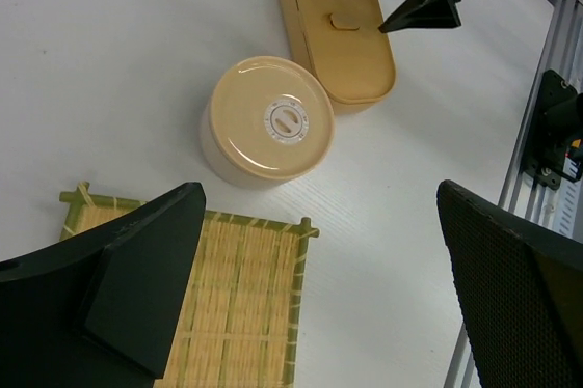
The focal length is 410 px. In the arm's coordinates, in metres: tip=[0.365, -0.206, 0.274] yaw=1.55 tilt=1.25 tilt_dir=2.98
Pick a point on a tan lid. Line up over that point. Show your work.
Tan lid: pixel (351, 58)
Going straight down, the gripper lands at: (211, 247)
Error right in the picture ≈ 0.126 m
Error up in the picture ≈ 0.201 m
Picture right, in the arm's axes = (cos(yaw), sin(yaw)) = (cos(1.55), sin(1.55)) = (0.021, 1.000)
Picture up, in the arm's axes = (-sin(yaw), cos(yaw)) = (-1.000, 0.021)
Move = error right × picture right + error up × picture up = 0.126 × (0.021, 1.000) + 0.201 × (-1.000, 0.021) = (-0.198, 0.130) m
Goal = tip + move = (0.365, -0.206) + (-0.198, 0.130) = (0.167, -0.076) m
Distance to move = √((-0.198)² + 0.130²) = 0.237 m
Already lined up (within 0.02 m)? 0.237 ≥ 0.02, so no
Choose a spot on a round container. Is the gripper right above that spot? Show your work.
Round container: pixel (268, 117)
Going straight down, the gripper lands at: (211, 247)
Error right in the picture ≈ 0.031 m
Error up in the picture ≈ 0.108 m
Picture right, in the arm's axes = (cos(yaw), sin(yaw)) = (cos(1.55), sin(1.55)) = (0.021, 1.000)
Picture up, in the arm's axes = (-sin(yaw), cos(yaw)) = (-1.000, 0.021)
Move = error right × picture right + error up × picture up = 0.031 × (0.021, 1.000) + 0.108 × (-1.000, 0.021) = (-0.107, 0.033) m
Goal = tip + move = (0.365, -0.206) + (-0.107, 0.033) = (0.258, -0.173) m
Distance to move = √((-0.107)² + 0.033²) = 0.112 m
Lined up (within 0.02 m)? 0.112 ≥ 0.02, so no
